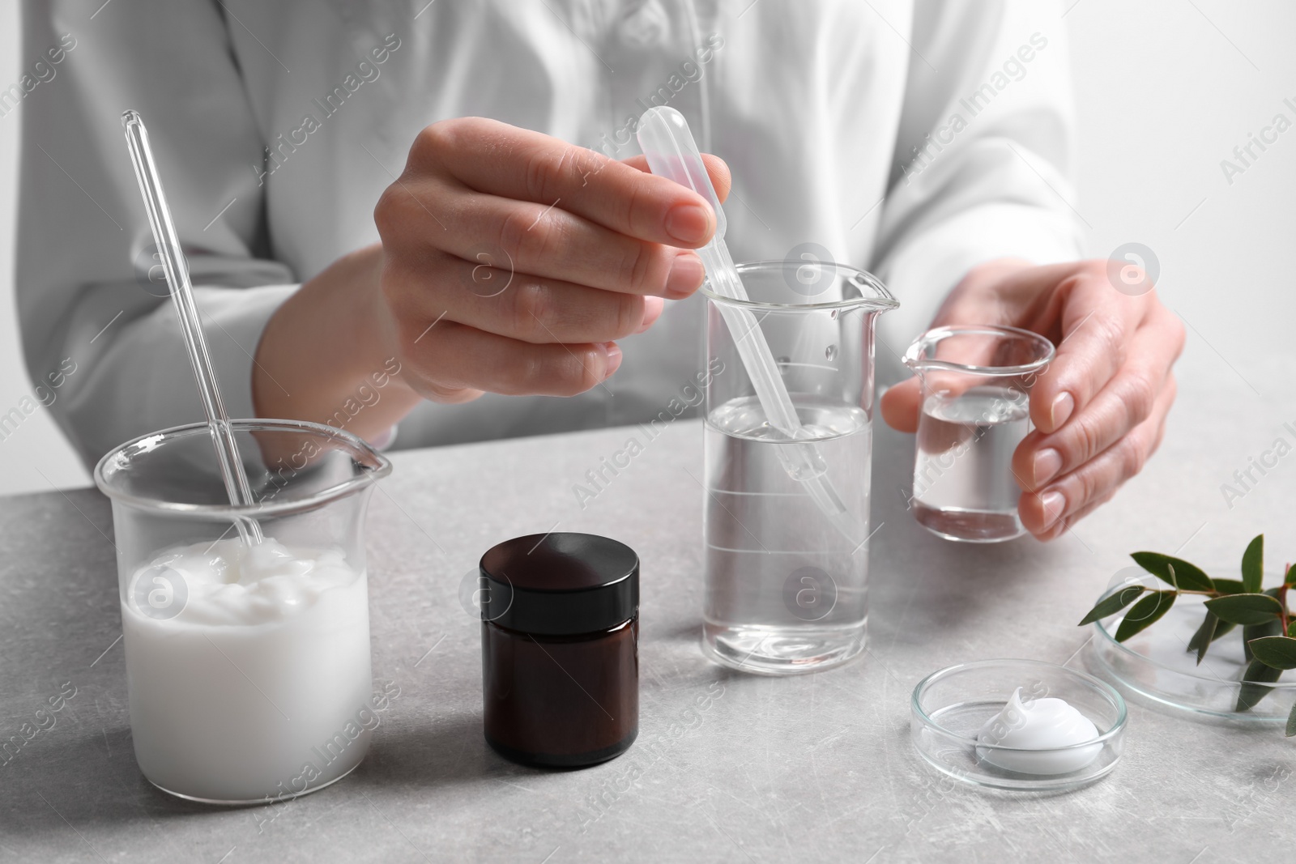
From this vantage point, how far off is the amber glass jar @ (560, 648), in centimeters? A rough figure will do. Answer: 45 centimeters.
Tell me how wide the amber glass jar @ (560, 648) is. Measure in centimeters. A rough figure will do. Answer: 4 centimeters.
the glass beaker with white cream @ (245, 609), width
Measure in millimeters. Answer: 67 millimeters.
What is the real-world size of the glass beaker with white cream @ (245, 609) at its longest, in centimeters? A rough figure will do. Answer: 10 centimeters.
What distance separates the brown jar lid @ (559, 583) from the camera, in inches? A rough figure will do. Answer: 18 inches.
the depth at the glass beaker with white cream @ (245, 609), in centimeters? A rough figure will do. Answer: 43 centimeters.
